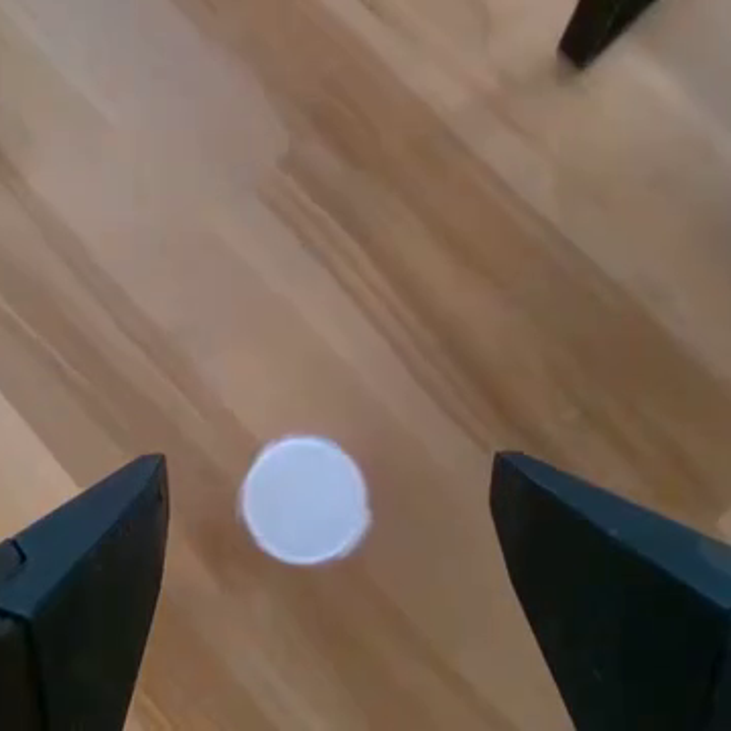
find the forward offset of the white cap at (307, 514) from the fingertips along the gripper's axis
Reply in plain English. Around 7.8 cm forward.
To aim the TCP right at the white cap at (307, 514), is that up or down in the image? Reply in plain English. Shift down, then it points at the white cap at (307, 514).
